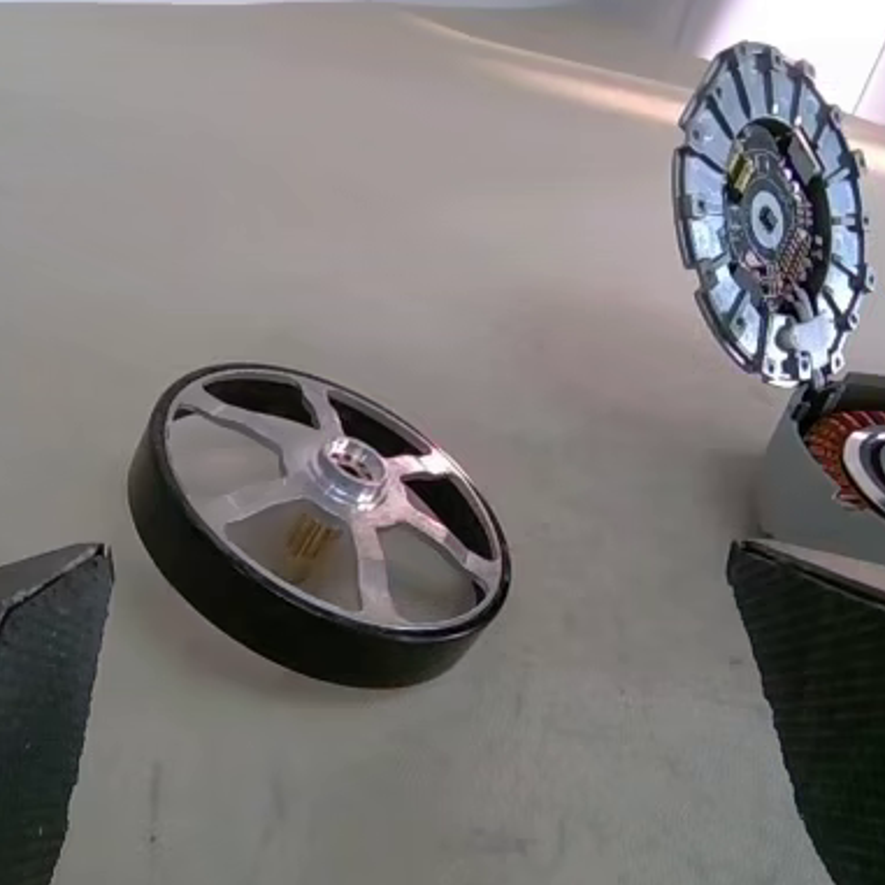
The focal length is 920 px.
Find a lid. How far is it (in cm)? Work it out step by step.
Position in the image: (767, 170)
Opposite edges: (756, 44), (785, 387)
Apparent size = sqrt((785 - 756)^2 + (387 - 44)^2) = 344 px
True size: about 8.9 cm
Distance = focal length * true size / apparent size = 920 * 8.9 / 344 = 23.8 cm
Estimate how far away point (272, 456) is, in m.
0.21
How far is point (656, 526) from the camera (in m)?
0.24
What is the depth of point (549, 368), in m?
0.30
